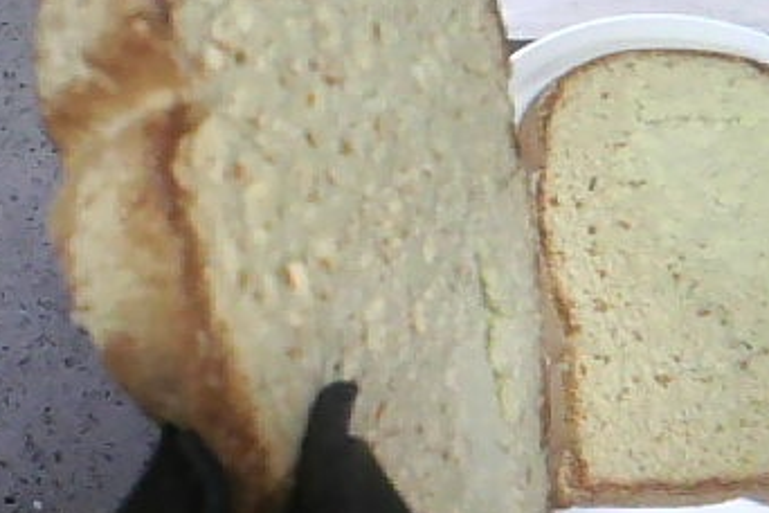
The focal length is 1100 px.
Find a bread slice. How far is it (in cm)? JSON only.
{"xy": [734, 361], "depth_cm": 29.7}
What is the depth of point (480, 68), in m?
0.155
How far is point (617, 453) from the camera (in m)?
0.280
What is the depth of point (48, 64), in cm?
11.4
